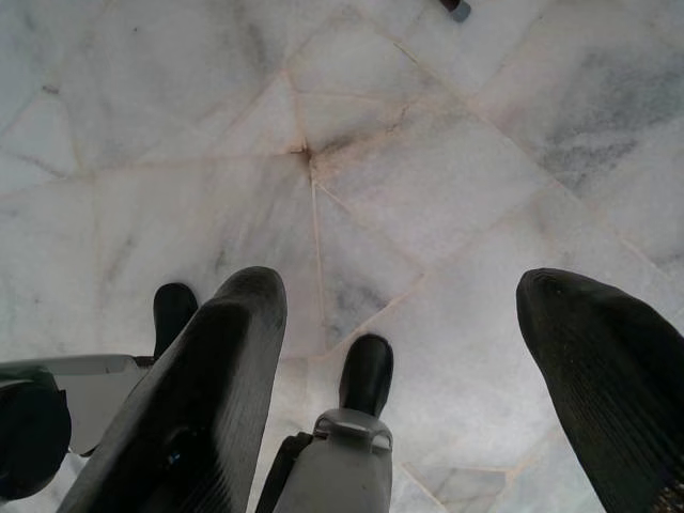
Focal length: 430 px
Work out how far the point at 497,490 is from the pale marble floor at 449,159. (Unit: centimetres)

Around 48.2 cm.

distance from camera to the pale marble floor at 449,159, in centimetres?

Around 63.9 cm.

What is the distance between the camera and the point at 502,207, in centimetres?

Around 62.9 cm.

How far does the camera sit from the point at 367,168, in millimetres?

Around 652 mm.

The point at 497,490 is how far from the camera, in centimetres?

Around 61.8 cm.

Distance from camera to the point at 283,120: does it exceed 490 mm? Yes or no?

Yes.

